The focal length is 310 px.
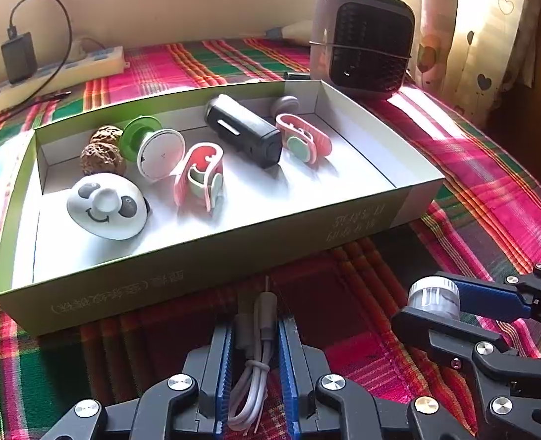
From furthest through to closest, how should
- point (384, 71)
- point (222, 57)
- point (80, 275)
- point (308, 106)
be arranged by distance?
point (222, 57)
point (384, 71)
point (308, 106)
point (80, 275)

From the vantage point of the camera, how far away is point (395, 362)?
121mm

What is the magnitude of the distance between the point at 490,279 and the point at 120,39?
582 mm

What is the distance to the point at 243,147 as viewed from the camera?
200mm

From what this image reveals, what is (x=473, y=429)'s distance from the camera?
0.316 ft

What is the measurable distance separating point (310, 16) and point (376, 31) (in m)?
0.329

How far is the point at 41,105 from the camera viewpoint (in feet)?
0.903

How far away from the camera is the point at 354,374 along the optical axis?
0.116 m

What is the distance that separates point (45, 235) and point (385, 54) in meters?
0.345

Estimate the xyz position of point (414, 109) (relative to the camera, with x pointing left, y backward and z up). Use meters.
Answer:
(-0.189, -0.350, 0.147)

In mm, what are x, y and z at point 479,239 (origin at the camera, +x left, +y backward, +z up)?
(-157, -190, -11)

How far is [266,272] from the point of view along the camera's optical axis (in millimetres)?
147

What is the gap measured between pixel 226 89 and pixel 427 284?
0.192 metres

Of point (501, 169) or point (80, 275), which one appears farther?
point (501, 169)

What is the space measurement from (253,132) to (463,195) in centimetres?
18.3

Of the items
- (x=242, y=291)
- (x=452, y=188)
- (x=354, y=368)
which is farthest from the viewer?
(x=452, y=188)

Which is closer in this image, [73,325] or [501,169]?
[73,325]

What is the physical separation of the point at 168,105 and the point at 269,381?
195 mm

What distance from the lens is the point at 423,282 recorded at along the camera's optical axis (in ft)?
0.423

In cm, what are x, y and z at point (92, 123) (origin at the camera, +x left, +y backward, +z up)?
(12.8, -18.7, 7.3)

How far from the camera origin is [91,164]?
0.155 metres

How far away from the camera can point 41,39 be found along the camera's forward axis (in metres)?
0.328

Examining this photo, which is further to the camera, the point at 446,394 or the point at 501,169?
the point at 501,169
